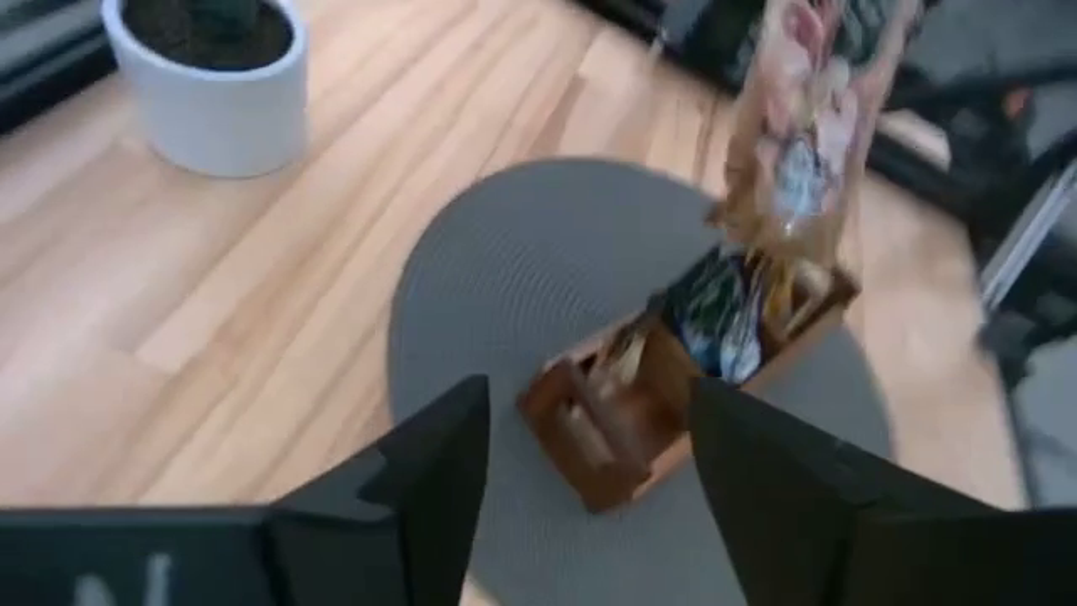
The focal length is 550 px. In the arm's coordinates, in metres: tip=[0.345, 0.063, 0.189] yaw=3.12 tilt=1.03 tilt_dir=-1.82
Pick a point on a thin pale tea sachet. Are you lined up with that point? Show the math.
Thin pale tea sachet: at (798, 177)
Going straight down, the gripper lands at: (428, 579)
Offset right in the picture ≈ 0.111 m
Offset up in the picture ≈ 0.132 m
Picture right, in the arm's axes = (cos(yaw), sin(yaw)) = (cos(3.12), sin(3.12)) = (-1.000, 0.022)
Picture up, in the arm's axes = (-sin(yaw), cos(yaw)) = (-0.022, -1.000)
Move = offset right * picture right + offset up * picture up = 0.111 * (-1.000, 0.022) + 0.132 * (-0.022, -1.000) = (-0.114, -0.130) m
Target = tip + move = (0.345, 0.063) + (-0.114, -0.130) = (0.231, -0.067) m
Length of the move = sqrt((-0.114)^2 + (-0.130)^2) = 0.173 m
Lined up (within 0.02 m)? 0.173 >= 0.02, so no
